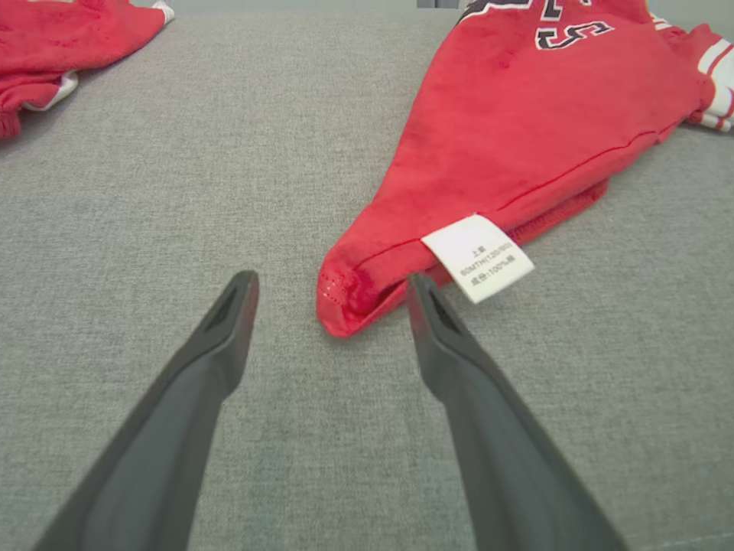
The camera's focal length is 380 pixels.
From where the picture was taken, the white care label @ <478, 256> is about 14.1 cm away.
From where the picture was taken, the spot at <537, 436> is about 6.7 cm away.
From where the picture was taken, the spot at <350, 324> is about 13.8 cm away.
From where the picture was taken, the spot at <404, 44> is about 29.2 cm away.
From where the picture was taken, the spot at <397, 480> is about 12.8 cm away.
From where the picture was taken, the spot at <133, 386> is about 12.8 cm away.
